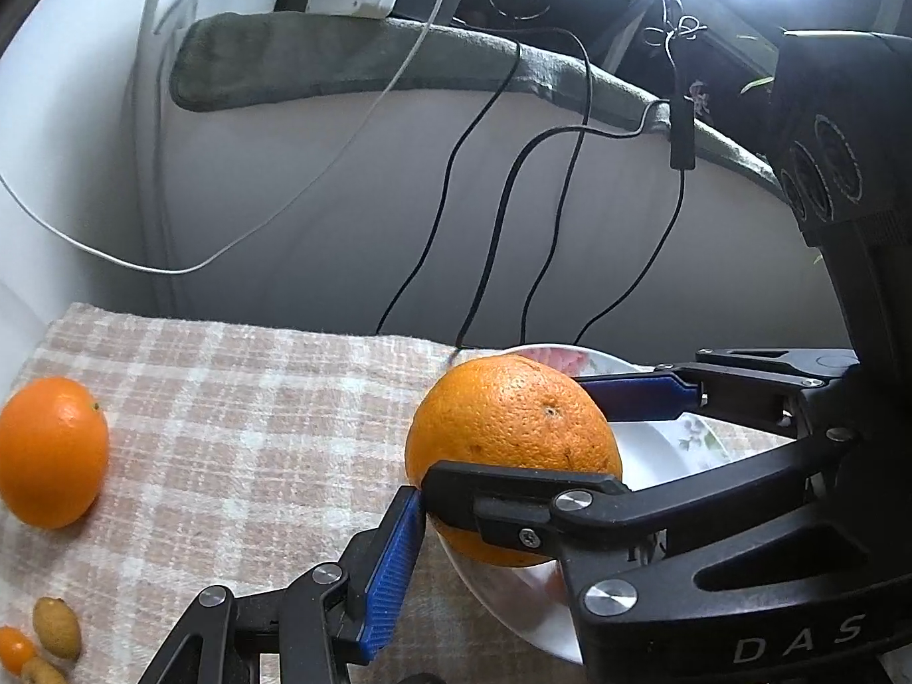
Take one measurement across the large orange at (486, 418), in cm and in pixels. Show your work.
True size: about 5.9 cm
Endpoints: (413, 422), (602, 414)
Size in pixels = sqrt((602 - 413)^2 + (422 - 414)^2) = 189 px
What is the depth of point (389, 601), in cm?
7.9
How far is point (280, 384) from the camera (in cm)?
19.6
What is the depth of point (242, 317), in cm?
36.0
